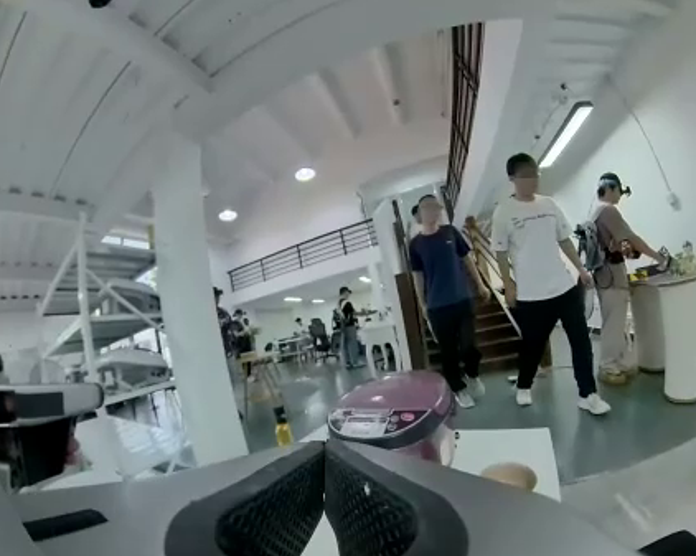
Pixel (x=271, y=418) and pixel (x=297, y=137): which of them is farther from the lens?
Answer:
pixel (x=297, y=137)
which one is more distant pixel (x=322, y=190) or pixel (x=320, y=109)
Answer:
pixel (x=322, y=190)
Depth reading at pixel (x=338, y=162) (feet)? Just the number.
Answer:
24.6
Pixel (x=475, y=231) is less than 7 ft from camera, true? Return a boolean.
Answer:
False
